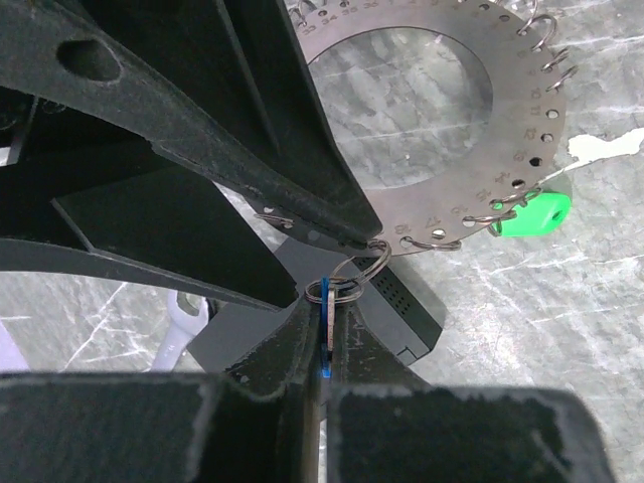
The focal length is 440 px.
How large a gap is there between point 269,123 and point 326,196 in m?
0.023

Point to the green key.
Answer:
(530, 214)

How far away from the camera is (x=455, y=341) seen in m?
0.248

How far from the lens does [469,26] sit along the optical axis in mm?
190

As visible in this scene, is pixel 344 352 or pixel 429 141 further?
pixel 429 141

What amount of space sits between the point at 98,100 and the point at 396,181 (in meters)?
0.178

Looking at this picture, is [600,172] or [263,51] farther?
[600,172]

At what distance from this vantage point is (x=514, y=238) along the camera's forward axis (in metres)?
0.215

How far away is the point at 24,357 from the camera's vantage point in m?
0.504

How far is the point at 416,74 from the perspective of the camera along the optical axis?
216 millimetres

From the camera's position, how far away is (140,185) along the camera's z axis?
0.450ft

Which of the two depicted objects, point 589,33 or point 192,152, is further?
point 589,33

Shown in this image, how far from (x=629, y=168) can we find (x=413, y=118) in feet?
0.337

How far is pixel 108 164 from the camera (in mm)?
134

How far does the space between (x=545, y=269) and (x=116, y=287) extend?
33.9 centimetres

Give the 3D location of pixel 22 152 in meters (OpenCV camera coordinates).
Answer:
(-0.080, -0.024, 0.121)

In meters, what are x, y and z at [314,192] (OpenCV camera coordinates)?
(-0.002, -0.012, 0.110)

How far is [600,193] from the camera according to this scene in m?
0.191

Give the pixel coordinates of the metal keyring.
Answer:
[525, 102]
